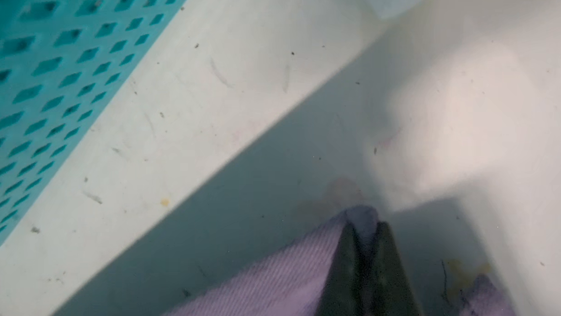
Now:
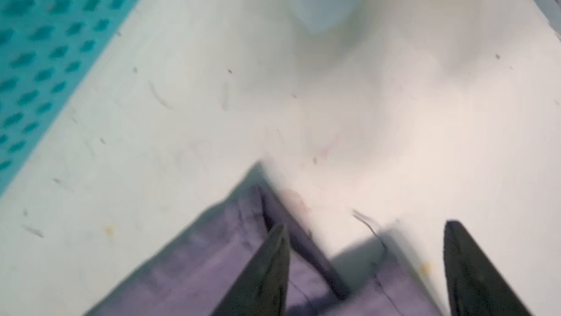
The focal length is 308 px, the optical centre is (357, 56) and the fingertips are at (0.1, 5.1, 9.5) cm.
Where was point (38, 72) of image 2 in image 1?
[115, 43]
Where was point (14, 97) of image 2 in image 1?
[92, 66]
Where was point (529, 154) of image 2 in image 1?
out of view
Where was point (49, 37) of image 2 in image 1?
[130, 7]
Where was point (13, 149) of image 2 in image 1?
[82, 117]
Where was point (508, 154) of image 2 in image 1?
out of view
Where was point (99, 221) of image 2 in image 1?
[155, 193]
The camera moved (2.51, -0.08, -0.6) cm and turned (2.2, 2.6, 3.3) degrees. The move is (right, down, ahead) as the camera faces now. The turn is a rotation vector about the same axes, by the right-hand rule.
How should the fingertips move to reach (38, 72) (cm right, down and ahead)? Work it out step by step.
Same point in image 1: (115, 43)
Lens distortion: small
With the camera's turn undone = (115, 43) rotated by (-2.2, -2.6, -3.3) degrees = (92, 69)
Disparity in x = 92 − 38 = 54 px
Pixels from centre = 92 − 357 = -265 px
Depth = (focal length × move right − pixels from centre × move ahead) / disparity = (308 × 2.51 − (-265) × (-0.6)) / 54 = (773.08 − 159) / 54 = 614.08 / 54 = 11.4 cm
Right of the camera = (x − centre x) × depth / focal length = (38 − 357) × 11.4 / 308 = -11.8 cm
Down from the camera = (y − centre y) × depth / focal length = (72 − 56) × 11.4 / 308 = 0.6 cm
Offset = (right, down, depth) − fingertips = (-11.8, 0.6, 11.4) − (0.1, 5.1, 9.5) = (-11.9, -4.5, 1.9) cm
Between the fingers? no
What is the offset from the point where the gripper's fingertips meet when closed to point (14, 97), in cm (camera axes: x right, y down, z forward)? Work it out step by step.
Same point in image 1: (92, 66)
Lens distortion: small
With the camera's turn undone = (92, 66) rotated by (-2.2, -2.6, -3.3) degrees = (67, 95)
Disparity in x = 67 − 14 = 53 px
Pixels from centre = 67 − 357 = -290 px
Depth = (focal length × move right − pixels from centre × move ahead) / disparity = (308 × 2.51 − (-290) × (-0.6)) / 53 = (773.08 − 174) / 53 = 599.08 / 53 = 11.3 cm
Right of the camera = (x − centre x) × depth / focal length = (14 − 357) × 11.3 / 308 = -12.6 cm
Down from the camera = (y − centre y) × depth / focal length = (97 − 56) × 11.3 / 308 = 1.5 cm
Offset = (right, down, depth) − fingertips = (-12.6, 1.5, 11.3) − (0.1, 5.1, 9.5) = (-12.7, -3.6, 1.8) cm
Between the fingers? no
